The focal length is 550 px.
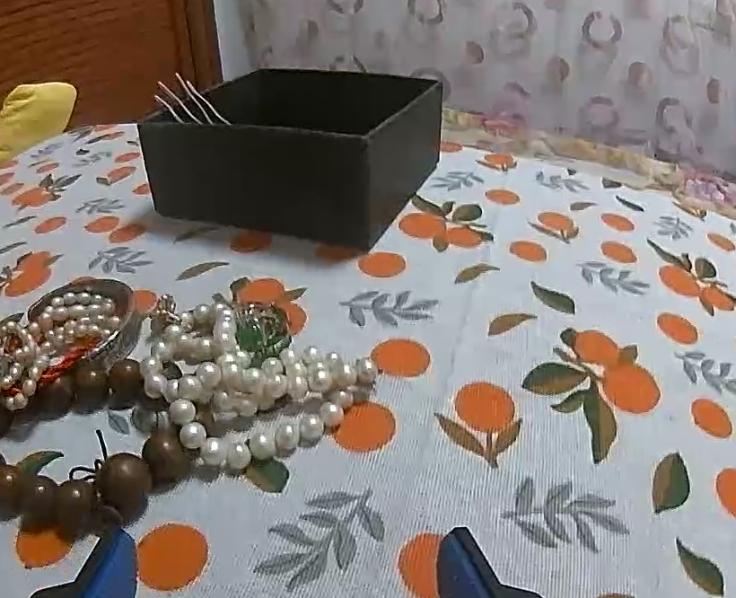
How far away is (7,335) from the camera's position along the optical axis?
7.39 inches

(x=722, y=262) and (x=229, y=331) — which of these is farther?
(x=722, y=262)

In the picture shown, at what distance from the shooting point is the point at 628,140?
74.92 inches

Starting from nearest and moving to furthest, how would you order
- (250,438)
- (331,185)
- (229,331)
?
(250,438) → (229,331) → (331,185)

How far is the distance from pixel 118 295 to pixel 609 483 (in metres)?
0.203

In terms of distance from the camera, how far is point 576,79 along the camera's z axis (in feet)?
6.107

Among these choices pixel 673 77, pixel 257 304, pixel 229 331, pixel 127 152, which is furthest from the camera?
pixel 673 77

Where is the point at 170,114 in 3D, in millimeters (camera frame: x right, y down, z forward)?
(-104, -106, 282)

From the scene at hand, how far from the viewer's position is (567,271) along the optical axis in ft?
0.822

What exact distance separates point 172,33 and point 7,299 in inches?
48.20

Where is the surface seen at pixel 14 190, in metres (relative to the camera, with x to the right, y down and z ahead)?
(-0.264, -0.095, 0.358)

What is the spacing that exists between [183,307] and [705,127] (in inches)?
84.99

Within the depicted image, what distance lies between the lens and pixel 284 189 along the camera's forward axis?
25.4 cm

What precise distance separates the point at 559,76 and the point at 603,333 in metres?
1.981

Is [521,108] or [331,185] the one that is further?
[521,108]

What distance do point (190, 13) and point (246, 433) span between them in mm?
1406

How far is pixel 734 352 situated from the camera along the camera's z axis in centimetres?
20.9

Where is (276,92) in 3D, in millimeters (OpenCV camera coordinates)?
(-57, -143, 358)

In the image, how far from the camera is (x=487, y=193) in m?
0.319

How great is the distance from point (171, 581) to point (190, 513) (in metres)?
0.022

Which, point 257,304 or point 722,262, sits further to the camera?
point 722,262

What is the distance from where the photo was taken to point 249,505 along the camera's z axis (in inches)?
5.72

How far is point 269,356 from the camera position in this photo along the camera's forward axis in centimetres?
18.3
